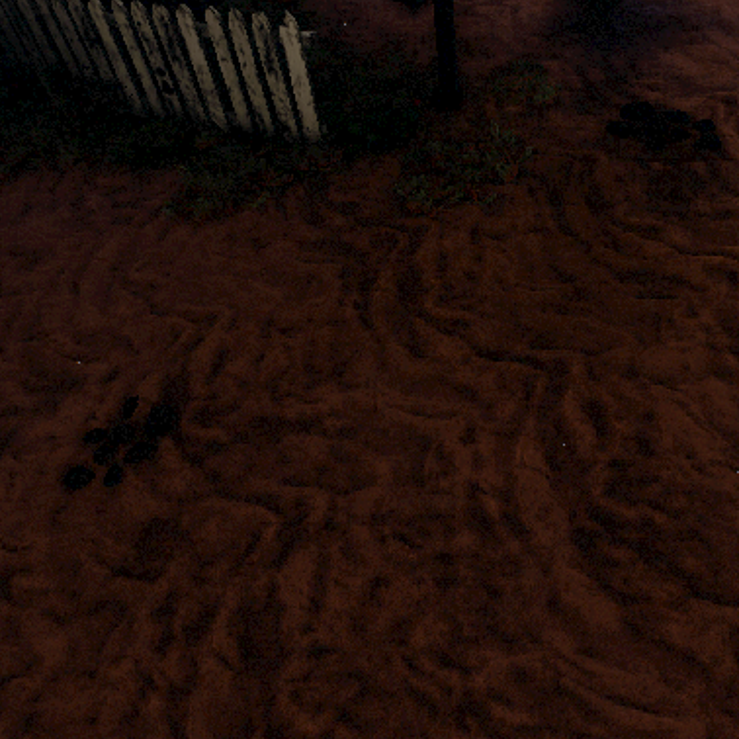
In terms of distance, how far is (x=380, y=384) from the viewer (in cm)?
315

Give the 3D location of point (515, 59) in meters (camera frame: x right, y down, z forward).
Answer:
(1.34, -2.85, 5.37)

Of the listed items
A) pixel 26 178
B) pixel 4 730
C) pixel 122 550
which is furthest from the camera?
pixel 26 178

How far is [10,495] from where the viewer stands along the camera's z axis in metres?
3.11

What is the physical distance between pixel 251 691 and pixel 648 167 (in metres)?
3.81

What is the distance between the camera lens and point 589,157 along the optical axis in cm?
423

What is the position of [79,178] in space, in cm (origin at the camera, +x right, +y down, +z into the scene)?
(-230, -155, 509)

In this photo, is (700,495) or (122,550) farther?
(122,550)

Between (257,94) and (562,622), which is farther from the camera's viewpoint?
(257,94)

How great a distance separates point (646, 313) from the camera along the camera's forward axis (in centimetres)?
320

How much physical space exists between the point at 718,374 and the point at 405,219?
209 centimetres

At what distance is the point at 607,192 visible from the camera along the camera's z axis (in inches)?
154

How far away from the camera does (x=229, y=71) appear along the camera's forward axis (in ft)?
15.4

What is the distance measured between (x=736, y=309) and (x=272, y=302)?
255 cm

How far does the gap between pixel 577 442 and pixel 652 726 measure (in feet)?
3.53

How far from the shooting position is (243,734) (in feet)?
7.54

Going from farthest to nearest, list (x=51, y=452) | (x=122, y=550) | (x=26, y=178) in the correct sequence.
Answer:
(x=26, y=178) > (x=51, y=452) > (x=122, y=550)

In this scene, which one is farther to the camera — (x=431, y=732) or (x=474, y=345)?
(x=474, y=345)

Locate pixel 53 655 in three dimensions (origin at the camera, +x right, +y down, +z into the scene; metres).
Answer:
(-1.16, 1.04, 2.58)

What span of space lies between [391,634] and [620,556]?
905 mm

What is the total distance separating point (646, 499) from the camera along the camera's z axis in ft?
8.32

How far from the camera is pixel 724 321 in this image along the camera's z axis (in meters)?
3.07

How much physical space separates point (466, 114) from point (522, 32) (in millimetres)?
1759
